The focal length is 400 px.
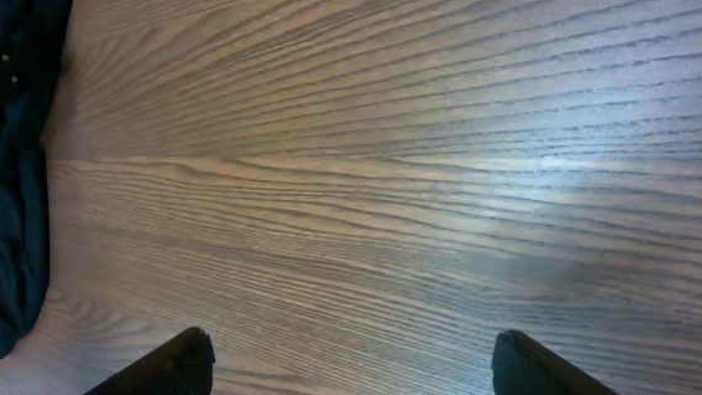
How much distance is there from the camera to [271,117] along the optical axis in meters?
0.303

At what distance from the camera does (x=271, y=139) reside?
0.304m

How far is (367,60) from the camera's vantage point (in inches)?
10.24

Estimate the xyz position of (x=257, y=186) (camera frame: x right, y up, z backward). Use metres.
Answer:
(-0.072, 0.008, -0.314)

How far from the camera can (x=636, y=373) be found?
0.634 feet

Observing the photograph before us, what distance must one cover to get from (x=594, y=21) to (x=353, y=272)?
7.72 inches

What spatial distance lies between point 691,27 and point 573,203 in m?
0.090

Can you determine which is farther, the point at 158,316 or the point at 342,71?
the point at 158,316

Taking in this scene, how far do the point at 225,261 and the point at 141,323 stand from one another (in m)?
0.149

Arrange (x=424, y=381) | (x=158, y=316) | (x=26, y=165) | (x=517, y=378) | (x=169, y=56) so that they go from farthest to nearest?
(x=26, y=165) > (x=158, y=316) > (x=169, y=56) > (x=424, y=381) > (x=517, y=378)

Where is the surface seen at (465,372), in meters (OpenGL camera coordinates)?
(0.068, -0.104, -0.237)

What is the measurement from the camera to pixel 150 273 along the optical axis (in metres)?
0.392

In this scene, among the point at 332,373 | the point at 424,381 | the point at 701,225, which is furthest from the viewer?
the point at 332,373

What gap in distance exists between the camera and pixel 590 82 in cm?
19.8

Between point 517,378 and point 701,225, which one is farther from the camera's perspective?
point 701,225

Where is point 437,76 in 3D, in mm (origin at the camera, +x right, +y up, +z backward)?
(51, 71, -237)

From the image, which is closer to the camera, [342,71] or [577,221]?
[577,221]

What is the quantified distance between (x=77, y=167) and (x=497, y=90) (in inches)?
17.82

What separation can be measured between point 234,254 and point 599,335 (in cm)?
25.8

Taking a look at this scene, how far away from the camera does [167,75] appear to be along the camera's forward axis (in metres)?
0.363

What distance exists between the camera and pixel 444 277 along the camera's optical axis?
0.791 feet

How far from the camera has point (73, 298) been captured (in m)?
0.474

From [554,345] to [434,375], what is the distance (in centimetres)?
7.4
